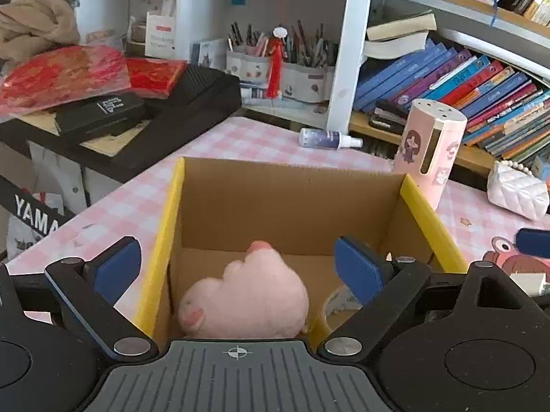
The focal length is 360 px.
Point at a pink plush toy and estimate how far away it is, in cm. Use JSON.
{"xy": [260, 299], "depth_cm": 26.3}
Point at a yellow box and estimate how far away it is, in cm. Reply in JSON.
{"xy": [223, 205], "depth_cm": 37.0}
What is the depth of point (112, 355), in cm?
5.6
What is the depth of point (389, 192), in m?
0.356
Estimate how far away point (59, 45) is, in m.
0.904
